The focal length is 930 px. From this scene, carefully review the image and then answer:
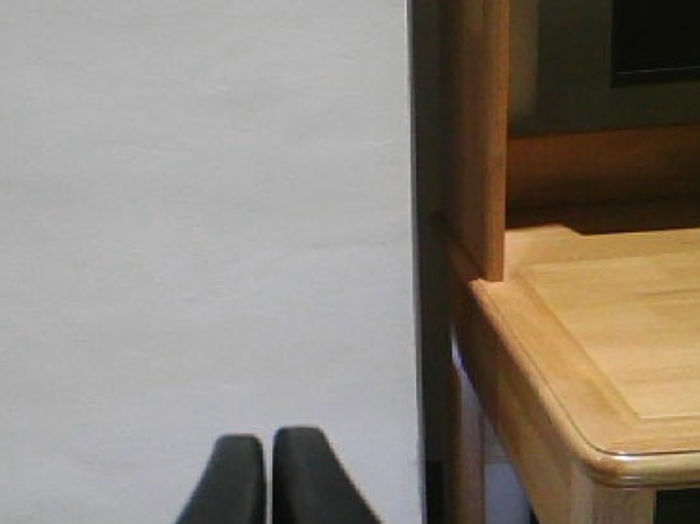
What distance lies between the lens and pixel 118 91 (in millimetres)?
779

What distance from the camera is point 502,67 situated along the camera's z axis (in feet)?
2.715

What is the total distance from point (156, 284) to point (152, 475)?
0.198 meters

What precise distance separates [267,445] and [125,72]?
28.01 inches

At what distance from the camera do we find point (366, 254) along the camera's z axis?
0.842m

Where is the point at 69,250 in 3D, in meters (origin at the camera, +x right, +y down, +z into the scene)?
(-0.250, -0.010, 0.817)

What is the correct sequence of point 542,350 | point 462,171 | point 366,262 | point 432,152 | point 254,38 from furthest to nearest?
point 432,152 → point 462,171 → point 366,262 → point 254,38 → point 542,350

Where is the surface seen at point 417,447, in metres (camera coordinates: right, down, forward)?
(0.054, 0.151, 0.773)

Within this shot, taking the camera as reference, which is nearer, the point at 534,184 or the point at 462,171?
the point at 462,171

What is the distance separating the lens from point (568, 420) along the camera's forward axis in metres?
0.593

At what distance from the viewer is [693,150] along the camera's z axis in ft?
3.530

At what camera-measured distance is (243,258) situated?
834 millimetres

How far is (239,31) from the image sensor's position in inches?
30.43

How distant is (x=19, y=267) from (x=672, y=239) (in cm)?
57.5

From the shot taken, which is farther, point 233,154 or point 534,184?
point 534,184

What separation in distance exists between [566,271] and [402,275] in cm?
14.4

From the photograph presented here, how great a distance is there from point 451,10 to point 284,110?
0.794 ft

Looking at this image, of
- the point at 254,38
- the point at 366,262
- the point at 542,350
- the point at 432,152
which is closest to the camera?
the point at 542,350

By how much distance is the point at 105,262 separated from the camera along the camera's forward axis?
2.702ft

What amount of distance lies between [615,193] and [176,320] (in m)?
0.499

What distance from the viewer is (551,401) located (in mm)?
617

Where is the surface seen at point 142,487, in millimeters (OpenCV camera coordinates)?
(-201, 220, 901)

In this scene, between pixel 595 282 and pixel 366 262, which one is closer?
pixel 595 282
